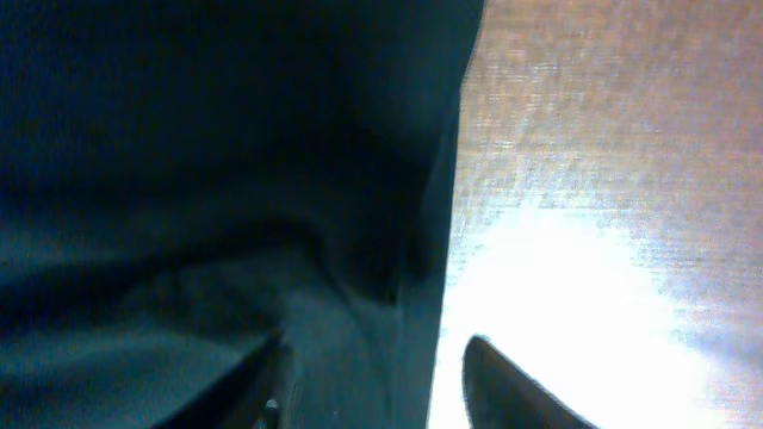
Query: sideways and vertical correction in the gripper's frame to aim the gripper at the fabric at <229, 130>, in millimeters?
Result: left: 38 millimeters and up: 49 millimeters
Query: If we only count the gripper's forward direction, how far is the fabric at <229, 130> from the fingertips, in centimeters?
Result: 2.8 centimeters
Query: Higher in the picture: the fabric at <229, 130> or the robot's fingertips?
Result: the fabric at <229, 130>
